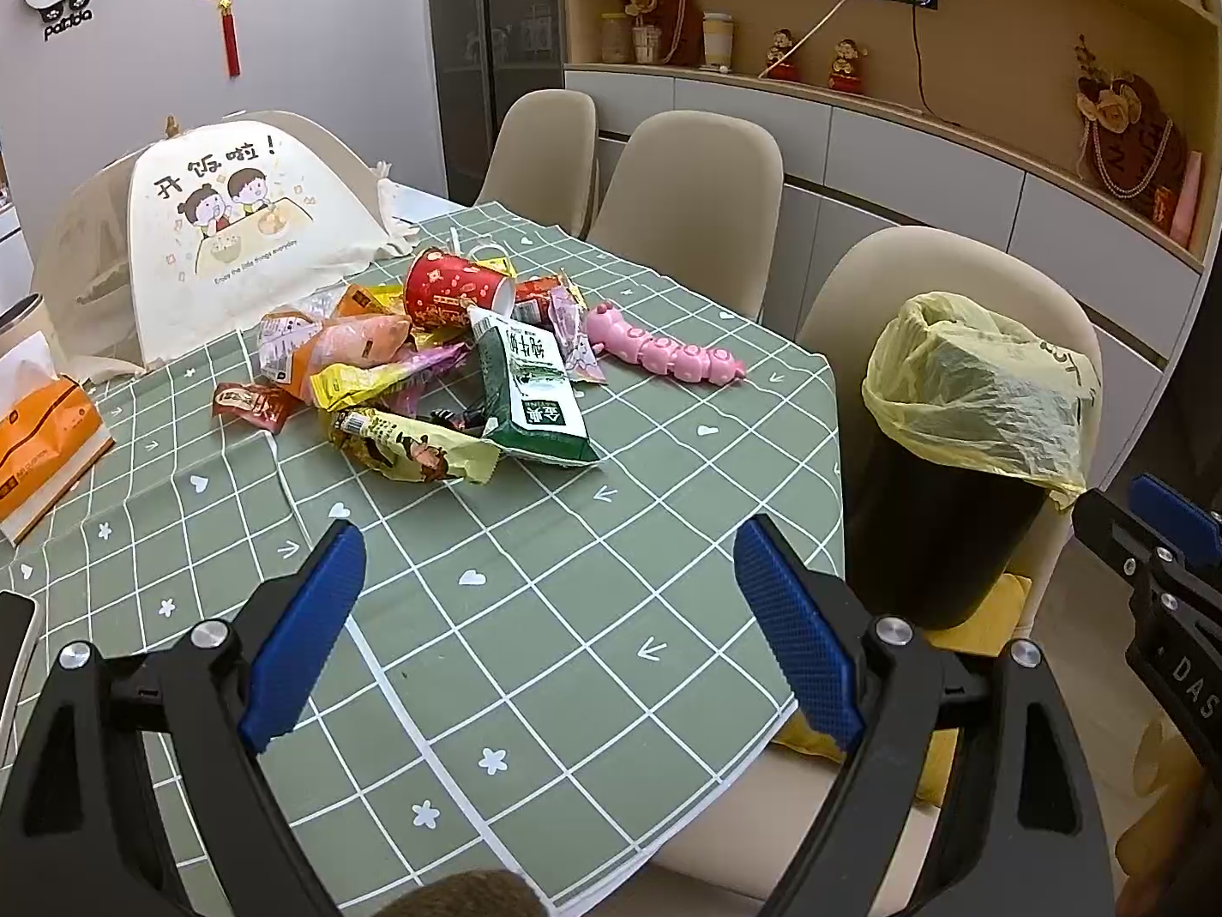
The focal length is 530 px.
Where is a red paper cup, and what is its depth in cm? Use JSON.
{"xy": [445, 285], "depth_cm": 44.0}
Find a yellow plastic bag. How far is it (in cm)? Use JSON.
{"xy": [964, 386], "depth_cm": 29.2}
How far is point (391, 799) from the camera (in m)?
0.180
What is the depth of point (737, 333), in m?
0.480
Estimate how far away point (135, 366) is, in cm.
46.4
